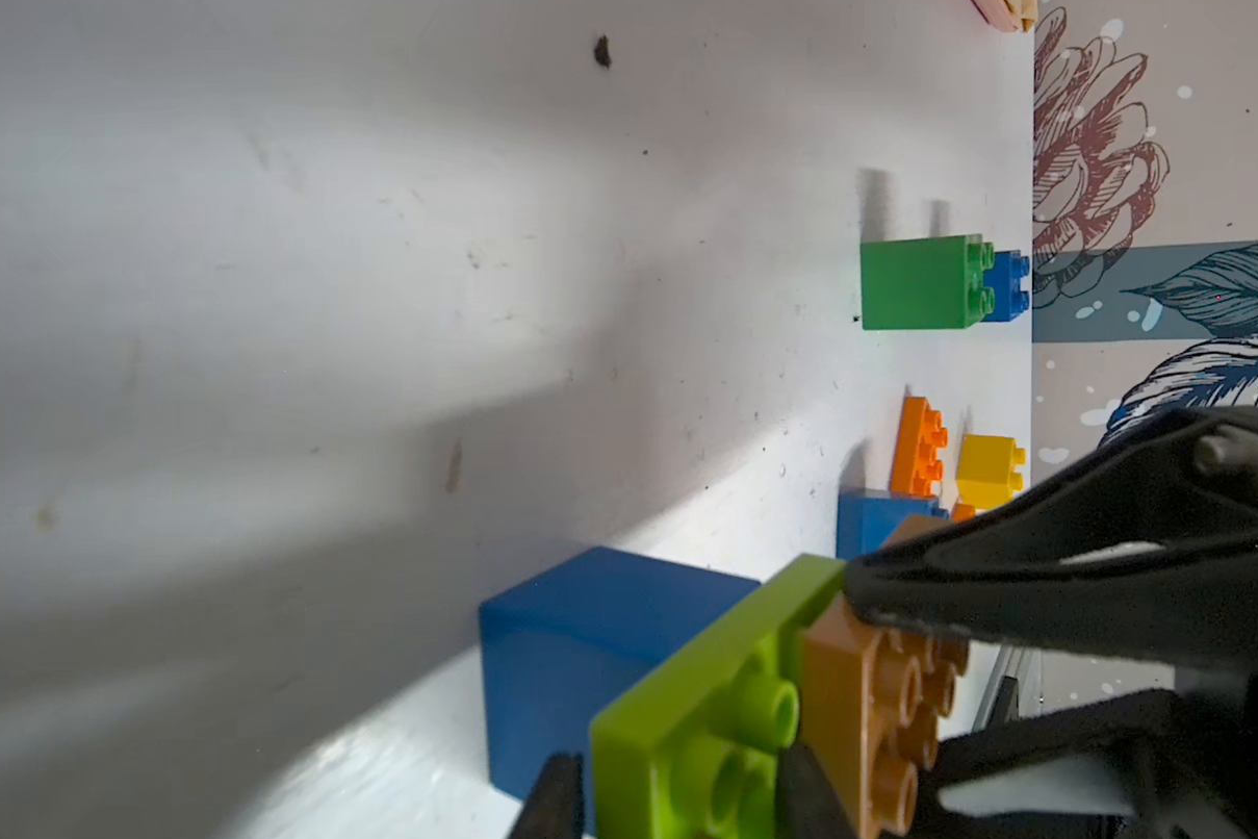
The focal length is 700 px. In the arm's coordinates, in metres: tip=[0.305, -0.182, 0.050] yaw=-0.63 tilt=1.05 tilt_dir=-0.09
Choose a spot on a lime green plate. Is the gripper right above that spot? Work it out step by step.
Lime green plate: pixel (699, 746)
Where the gripper would land: (668, 778)
Offset right in the picture ≈ -0.005 m, ignoring height (the point only appears right of the landing spot because of the viewpoint)
Offset up in the picture ≈ 0.009 m
Picture right, in the arm's axes = (cos(yaw), sin(yaw)) = (cos(-0.63), sin(-0.63)) = (0.808, -0.589)
Picture up, in the arm's axes = (-sin(yaw), cos(yaw)) = (0.589, 0.808)
Move = offset right · picture right + offset up · picture up = -0.005 · (0.808, -0.589) + 0.009 · (0.589, 0.808) = (0.001, 0.010) m
New position = tip + move = (0.305, -0.182) + (0.001, 0.010) = (0.306, -0.172) m
Distance to move = √(0.001² + 0.010²) = 0.010 m
Lined up (within 0.02 m)? 0.010 < 0.02, so yes
